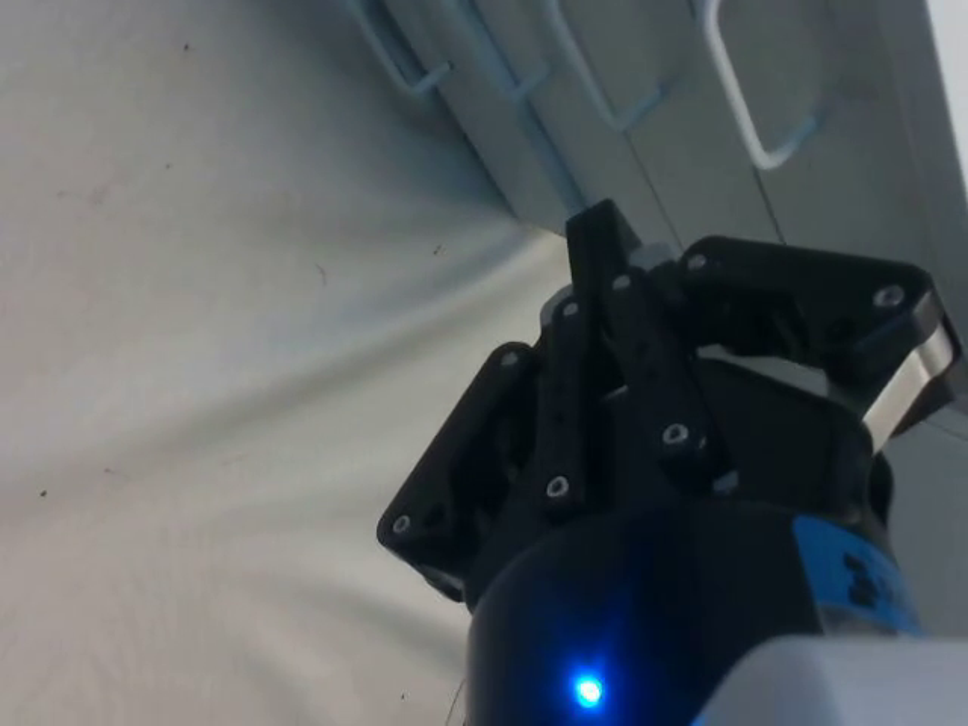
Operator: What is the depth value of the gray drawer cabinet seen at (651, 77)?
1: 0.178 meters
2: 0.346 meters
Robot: 2: 0.346 meters
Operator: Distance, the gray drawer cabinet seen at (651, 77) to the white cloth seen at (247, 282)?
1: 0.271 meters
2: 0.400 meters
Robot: 1: 0.271 meters
